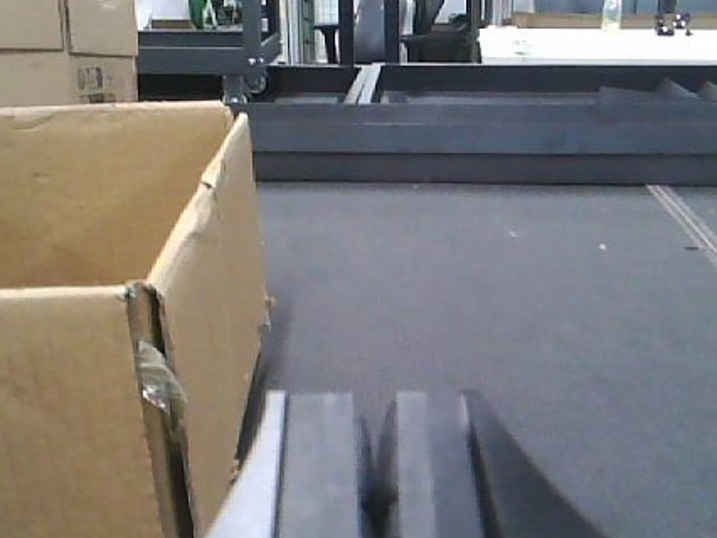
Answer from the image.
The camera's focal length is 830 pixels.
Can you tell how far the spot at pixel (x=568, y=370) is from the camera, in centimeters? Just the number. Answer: 65.2
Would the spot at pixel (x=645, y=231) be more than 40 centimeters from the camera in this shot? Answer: yes
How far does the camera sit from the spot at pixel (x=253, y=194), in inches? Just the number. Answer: 24.7
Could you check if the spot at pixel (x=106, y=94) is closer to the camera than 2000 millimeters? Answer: yes
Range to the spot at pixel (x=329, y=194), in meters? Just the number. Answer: 1.021
